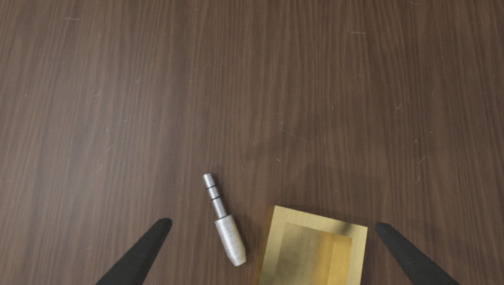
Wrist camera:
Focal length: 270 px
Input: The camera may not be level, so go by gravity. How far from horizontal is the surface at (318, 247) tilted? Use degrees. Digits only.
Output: 0
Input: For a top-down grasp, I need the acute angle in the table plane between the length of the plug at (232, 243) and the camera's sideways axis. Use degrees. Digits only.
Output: 67
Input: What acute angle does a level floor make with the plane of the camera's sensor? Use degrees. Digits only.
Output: 12
